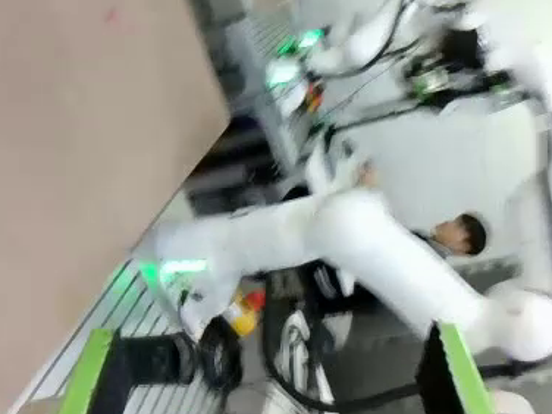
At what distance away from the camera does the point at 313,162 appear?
7.024 feet

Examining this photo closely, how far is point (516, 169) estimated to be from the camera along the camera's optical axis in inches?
144.45

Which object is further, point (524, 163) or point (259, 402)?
point (524, 163)

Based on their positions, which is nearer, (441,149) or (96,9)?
(96,9)

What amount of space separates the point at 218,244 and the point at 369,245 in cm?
26.0

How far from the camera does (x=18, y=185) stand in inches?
17.81

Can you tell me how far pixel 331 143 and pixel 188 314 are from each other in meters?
1.691

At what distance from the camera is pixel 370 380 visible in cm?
328.1

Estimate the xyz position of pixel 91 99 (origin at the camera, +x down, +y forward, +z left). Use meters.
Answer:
(-0.126, 0.591, 0.216)

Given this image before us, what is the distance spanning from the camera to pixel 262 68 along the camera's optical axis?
1881mm

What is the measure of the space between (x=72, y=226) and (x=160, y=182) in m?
0.208

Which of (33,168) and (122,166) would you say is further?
(122,166)

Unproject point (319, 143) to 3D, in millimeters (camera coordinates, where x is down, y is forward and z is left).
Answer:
(-277, 2306, -190)

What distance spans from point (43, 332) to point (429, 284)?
1.925ft

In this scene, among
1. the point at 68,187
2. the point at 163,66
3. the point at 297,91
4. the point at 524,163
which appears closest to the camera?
the point at 68,187

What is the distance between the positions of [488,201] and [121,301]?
3572mm

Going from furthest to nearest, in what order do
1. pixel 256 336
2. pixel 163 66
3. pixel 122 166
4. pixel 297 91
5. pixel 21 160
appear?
pixel 297 91 → pixel 256 336 → pixel 163 66 → pixel 122 166 → pixel 21 160

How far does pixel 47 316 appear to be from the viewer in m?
0.455

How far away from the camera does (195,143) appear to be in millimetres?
855

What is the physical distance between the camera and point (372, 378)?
330.0 cm

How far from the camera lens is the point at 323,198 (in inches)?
33.86

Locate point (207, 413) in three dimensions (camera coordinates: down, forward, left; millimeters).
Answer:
(404, 985, 129)

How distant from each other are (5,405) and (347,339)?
11.563 ft
